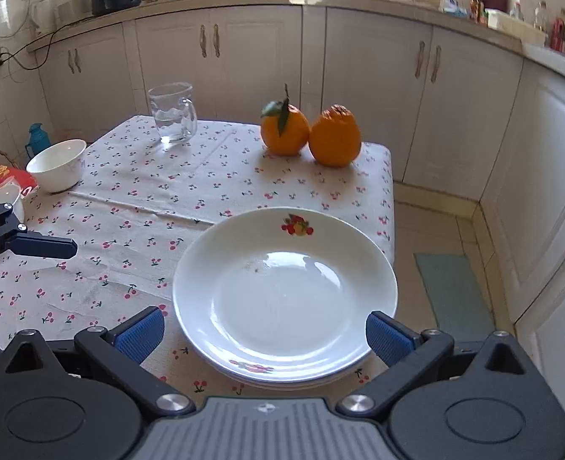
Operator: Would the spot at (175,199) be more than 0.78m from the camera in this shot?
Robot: No.
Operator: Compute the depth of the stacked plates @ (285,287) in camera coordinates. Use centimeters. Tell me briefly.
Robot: The stacked plates @ (285,287) is at a depth of 28.3cm.
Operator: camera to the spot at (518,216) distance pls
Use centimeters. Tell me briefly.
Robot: From the lens, the spot at (518,216) is about 83.6cm away.
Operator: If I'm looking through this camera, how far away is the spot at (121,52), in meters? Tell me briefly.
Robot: The camera sees the spot at (121,52) at a depth of 1.168m.
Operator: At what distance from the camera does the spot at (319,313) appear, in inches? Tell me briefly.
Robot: Measured from the camera, the spot at (319,313) is 10.4in away.
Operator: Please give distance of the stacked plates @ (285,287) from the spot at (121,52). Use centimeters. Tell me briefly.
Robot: The 3D distance between the stacked plates @ (285,287) and the spot at (121,52) comes to 146.4cm.
